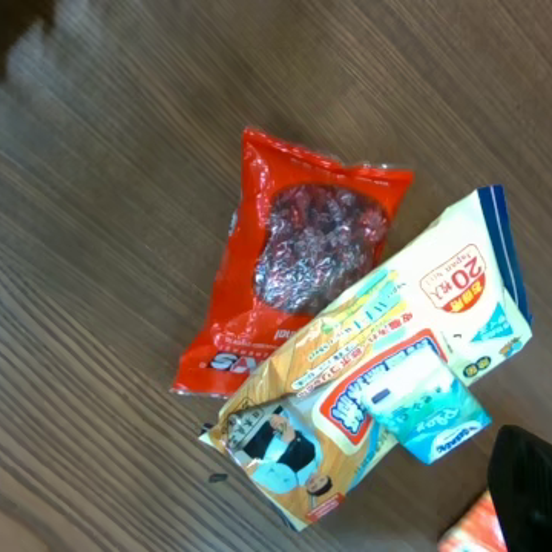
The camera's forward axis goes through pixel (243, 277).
Tell me the x, y and z of the small teal pack as seen from the camera, in cm, with x right, y down, z forward.
(10.3, 7.2, 28.9)
Taking the camera as the origin, where is the packet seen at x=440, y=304? Express it as x, y, z in cm along x right, y down, z forward.
(11.3, 1.6, 28.3)
